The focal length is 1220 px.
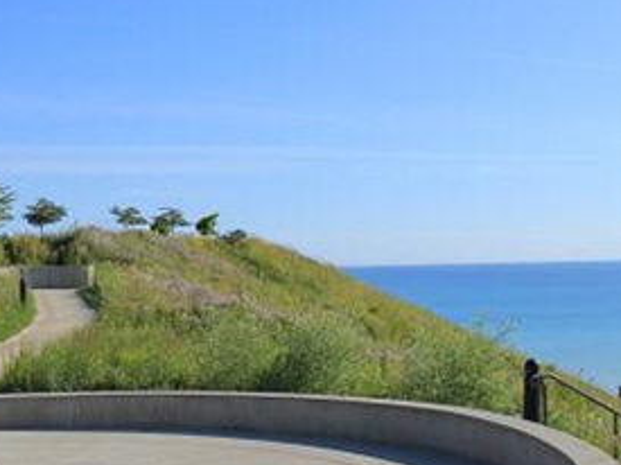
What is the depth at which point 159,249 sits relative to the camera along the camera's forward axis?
2137 inches

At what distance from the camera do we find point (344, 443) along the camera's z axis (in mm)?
12445

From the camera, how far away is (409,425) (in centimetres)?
1219

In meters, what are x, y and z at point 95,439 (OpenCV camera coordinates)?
(-2.30, 2.22, 12.89)

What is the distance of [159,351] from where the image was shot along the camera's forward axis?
16301 mm

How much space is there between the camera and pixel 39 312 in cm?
3365

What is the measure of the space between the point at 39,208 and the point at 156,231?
12.5m

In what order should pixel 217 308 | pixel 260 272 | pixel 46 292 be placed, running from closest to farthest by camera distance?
pixel 217 308 < pixel 46 292 < pixel 260 272

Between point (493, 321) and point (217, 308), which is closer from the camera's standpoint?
point (493, 321)

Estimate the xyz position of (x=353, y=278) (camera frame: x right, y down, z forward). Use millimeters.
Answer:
(1990, 2183, 57825)

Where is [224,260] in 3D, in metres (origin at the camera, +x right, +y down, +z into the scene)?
(-3.96, 1.30, 56.24)

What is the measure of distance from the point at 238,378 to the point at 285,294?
3412 cm

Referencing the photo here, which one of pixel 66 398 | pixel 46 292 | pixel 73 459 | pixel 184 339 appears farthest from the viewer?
pixel 46 292

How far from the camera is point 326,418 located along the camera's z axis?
12958 mm

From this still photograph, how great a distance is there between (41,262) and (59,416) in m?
38.4

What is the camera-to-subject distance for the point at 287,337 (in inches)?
599

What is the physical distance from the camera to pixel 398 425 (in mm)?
12292

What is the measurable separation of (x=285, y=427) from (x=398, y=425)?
148 centimetres

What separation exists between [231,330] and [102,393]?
2.19 m

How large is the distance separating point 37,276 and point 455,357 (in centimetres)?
3385

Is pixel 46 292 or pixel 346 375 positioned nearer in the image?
pixel 346 375

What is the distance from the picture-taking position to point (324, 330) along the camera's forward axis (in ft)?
48.8
